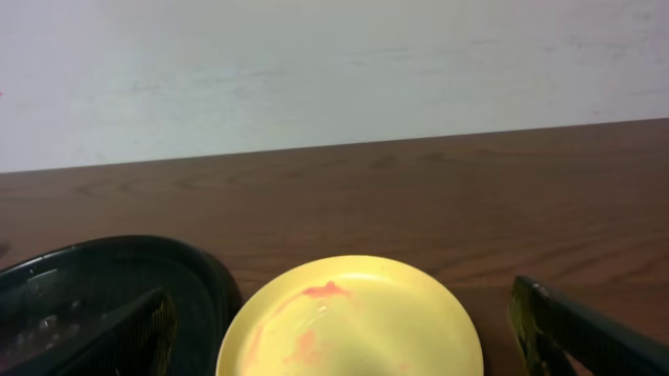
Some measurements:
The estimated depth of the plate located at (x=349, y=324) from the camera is 11.1 inches.
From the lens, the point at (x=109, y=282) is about 14.4 inches away.
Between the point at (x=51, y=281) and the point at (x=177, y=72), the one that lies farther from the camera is the point at (x=177, y=72).
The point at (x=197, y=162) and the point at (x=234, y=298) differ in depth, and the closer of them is the point at (x=234, y=298).
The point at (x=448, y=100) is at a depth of 23.0 inches.
